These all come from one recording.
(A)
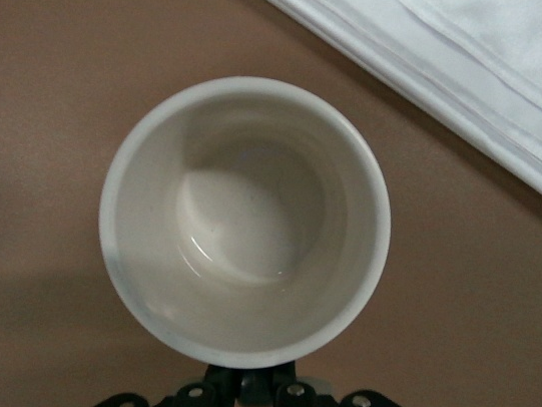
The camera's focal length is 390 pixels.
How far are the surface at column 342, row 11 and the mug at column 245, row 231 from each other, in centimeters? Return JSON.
{"estimate_cm": 13.0}

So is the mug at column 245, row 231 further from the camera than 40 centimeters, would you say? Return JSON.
{"estimate": false}

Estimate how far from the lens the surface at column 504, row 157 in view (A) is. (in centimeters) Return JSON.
{"estimate_cm": 20.6}

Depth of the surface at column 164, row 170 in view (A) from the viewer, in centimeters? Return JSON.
{"estimate_cm": 15.6}

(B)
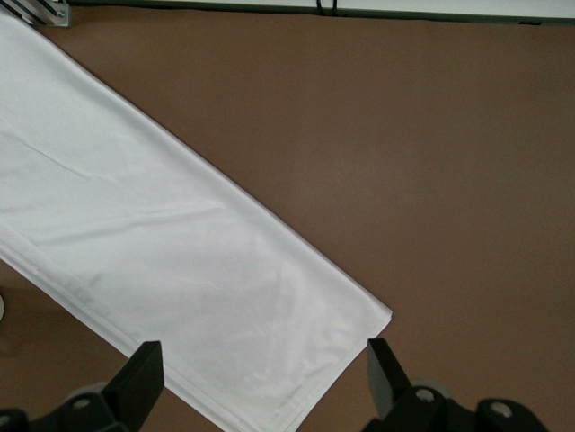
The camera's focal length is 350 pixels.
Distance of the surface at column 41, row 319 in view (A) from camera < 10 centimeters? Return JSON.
{"estimate": false}

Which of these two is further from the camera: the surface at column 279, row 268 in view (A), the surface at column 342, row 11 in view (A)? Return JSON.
{"estimate": "surface at column 342, row 11 in view (A)"}

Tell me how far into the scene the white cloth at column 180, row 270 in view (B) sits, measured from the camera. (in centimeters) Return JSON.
{"estimate_cm": 49.1}

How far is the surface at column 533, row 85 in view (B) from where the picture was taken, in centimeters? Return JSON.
{"estimate_cm": 48.8}

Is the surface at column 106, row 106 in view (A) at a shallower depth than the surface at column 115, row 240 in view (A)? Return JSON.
{"estimate": false}

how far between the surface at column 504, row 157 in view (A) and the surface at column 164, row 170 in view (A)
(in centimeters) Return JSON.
{"estimate_cm": 17.6}

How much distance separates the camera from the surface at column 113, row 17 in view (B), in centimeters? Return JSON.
{"estimate_cm": 49.5}

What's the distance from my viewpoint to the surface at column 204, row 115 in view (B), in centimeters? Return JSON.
{"estimate_cm": 48.9}

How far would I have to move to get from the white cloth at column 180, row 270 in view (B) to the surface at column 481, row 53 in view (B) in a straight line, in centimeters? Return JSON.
{"estimate_cm": 52.6}

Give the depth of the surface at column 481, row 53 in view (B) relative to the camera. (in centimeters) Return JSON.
{"estimate_cm": 48.9}

